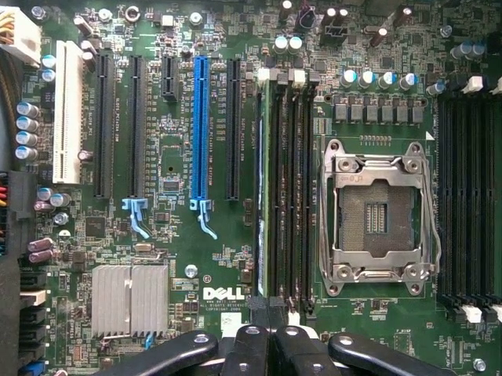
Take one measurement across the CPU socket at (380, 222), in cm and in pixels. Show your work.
Real size ≈ 8.5 cm
Edges: (380, 155), (380, 282)
Size in pixels = 282 − 155 = 127 px
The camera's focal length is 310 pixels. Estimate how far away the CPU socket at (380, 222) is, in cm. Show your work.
Depth = focal length × real size / size in pixels = 310 × 8.5 / 127 = 20.7 cm
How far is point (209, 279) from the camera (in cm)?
20.2
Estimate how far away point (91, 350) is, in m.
0.20
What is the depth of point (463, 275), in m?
0.21
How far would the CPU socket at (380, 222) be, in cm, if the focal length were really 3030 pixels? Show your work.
Depth = focal length × real size / size in pixels = 3030 × 8.5 / 127 = 202.8 cm
